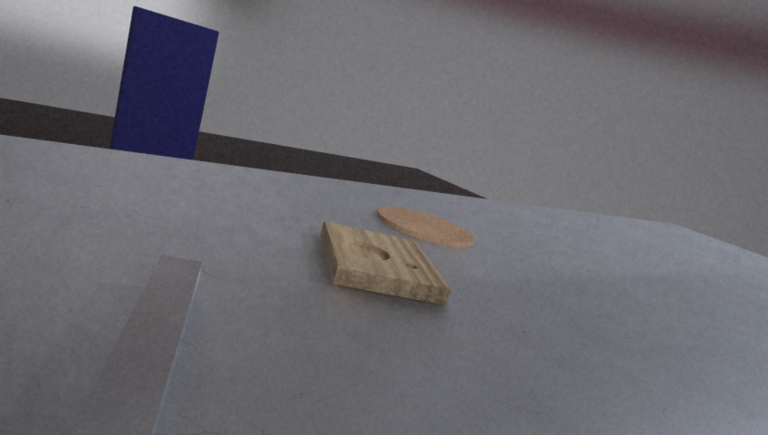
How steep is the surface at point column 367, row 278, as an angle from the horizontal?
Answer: 90 degrees
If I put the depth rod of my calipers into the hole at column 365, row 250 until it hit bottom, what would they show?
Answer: 0.3 cm
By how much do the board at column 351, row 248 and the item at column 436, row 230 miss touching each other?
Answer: 5.2 cm
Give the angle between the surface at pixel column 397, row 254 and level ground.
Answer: 0 degrees
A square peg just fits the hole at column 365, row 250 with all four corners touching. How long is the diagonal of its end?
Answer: 3.0 cm
